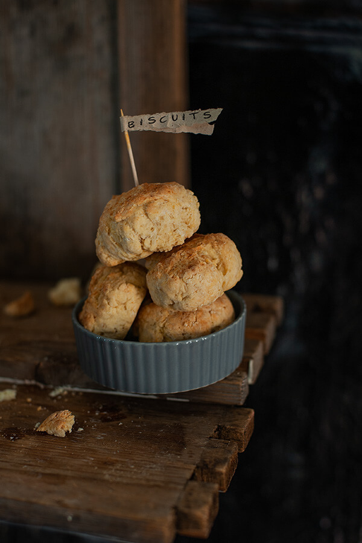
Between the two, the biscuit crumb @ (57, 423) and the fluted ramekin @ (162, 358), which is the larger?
fluted ramekin
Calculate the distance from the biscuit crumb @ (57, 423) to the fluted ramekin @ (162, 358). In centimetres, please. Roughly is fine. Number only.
8
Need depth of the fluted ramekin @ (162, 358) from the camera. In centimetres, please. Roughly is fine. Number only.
48
